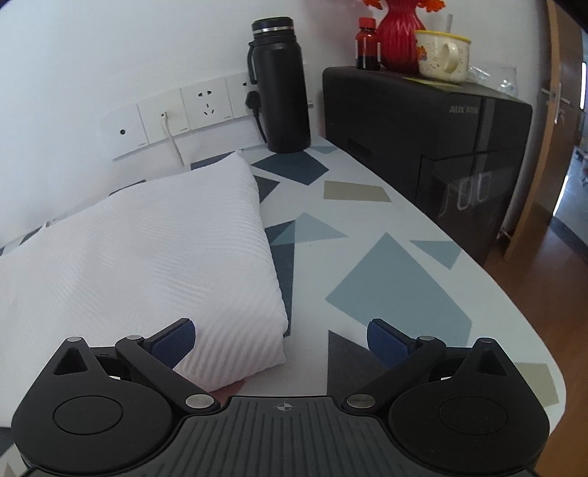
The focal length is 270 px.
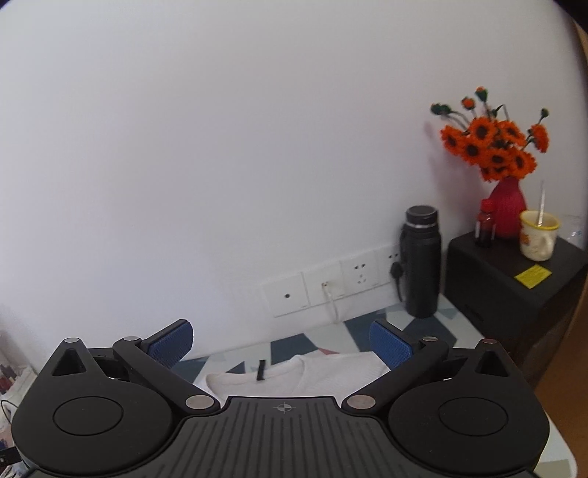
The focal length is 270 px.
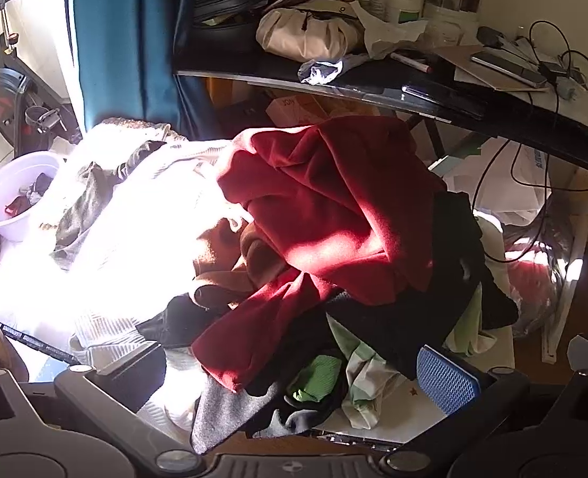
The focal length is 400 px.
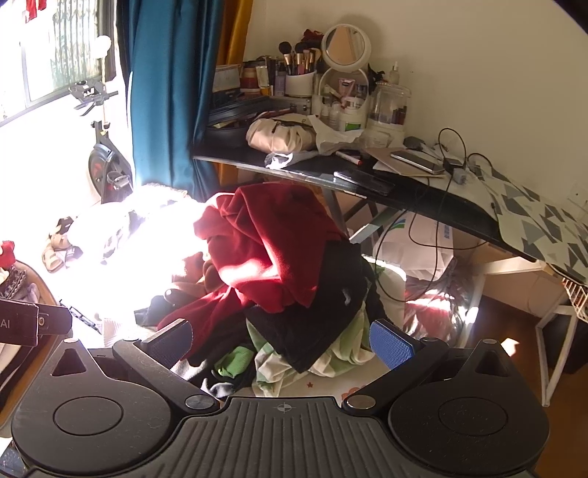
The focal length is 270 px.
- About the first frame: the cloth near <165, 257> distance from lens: 26.6 cm
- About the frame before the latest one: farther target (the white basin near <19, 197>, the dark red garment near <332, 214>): the white basin
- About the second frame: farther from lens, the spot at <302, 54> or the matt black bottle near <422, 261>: the matt black bottle near <422, 261>
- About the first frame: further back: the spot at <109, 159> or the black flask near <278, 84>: the spot at <109, 159>
